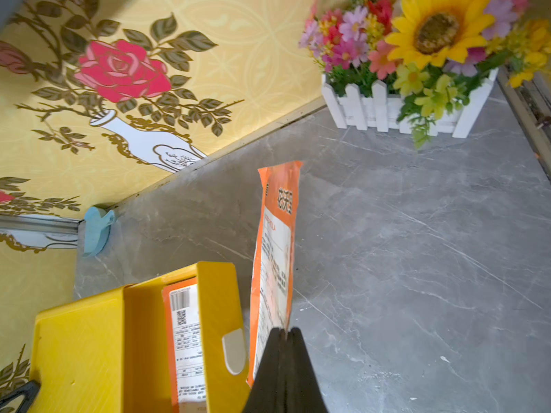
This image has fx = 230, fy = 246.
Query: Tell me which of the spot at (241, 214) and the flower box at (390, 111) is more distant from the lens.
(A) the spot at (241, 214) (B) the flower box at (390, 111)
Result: (A) the spot at (241, 214)
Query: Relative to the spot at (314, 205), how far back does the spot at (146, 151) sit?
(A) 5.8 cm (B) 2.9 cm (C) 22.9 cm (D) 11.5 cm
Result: (D) 11.5 cm
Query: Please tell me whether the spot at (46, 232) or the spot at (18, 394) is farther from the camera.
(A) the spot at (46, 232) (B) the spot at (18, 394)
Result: (A) the spot at (46, 232)
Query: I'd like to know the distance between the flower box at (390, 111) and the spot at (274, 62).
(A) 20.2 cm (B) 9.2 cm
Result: (A) 20.2 cm
